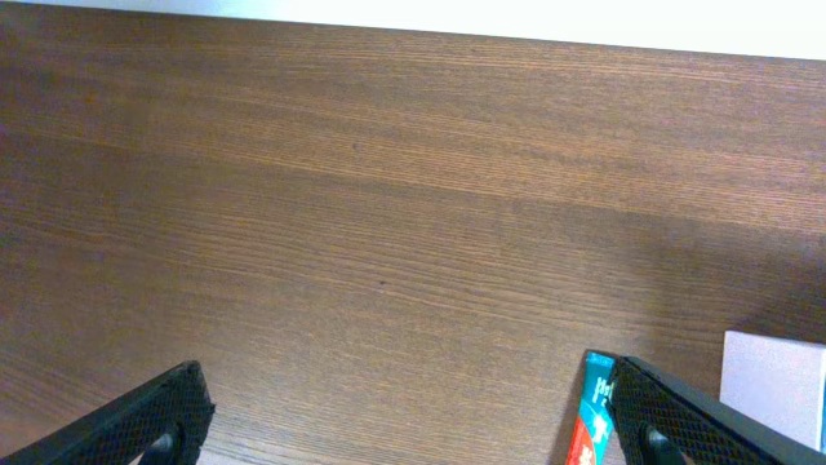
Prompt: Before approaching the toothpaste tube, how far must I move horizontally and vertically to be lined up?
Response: right by 5.5 inches, then down by 7.9 inches

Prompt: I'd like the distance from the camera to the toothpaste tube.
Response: about 12.7 inches

